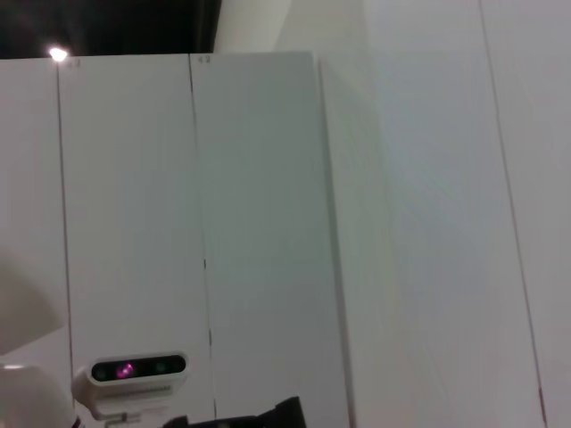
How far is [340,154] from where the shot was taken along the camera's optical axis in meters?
1.41

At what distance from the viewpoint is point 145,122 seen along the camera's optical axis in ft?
4.82

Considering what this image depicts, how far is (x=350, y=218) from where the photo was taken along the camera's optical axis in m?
1.37

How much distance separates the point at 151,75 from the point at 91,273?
0.56 m

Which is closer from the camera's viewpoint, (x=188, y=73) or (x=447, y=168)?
(x=447, y=168)

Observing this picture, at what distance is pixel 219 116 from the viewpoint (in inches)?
58.63

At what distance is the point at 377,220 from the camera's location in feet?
3.97

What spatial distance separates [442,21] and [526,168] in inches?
12.55

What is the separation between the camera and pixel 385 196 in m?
1.17

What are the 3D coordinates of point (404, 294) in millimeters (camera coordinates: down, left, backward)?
(162, -233, -1117)

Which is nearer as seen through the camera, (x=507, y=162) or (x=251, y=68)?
(x=507, y=162)

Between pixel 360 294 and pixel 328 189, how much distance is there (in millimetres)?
318

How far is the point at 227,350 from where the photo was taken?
1.43 meters

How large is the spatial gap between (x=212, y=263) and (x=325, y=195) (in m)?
0.36

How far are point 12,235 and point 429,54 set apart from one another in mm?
1122

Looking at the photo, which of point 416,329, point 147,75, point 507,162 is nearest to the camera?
point 507,162

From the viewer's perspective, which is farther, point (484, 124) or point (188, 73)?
point (188, 73)

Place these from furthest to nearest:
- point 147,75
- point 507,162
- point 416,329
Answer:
point 147,75
point 416,329
point 507,162

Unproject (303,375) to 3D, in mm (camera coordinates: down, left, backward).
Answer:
(424, -33, -1439)

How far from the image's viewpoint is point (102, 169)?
56.94 inches

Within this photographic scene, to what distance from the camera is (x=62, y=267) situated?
1.42m

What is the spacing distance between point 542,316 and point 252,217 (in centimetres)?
87.2

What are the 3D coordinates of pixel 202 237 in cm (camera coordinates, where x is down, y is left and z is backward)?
(5.8, 24.0, -145.0)
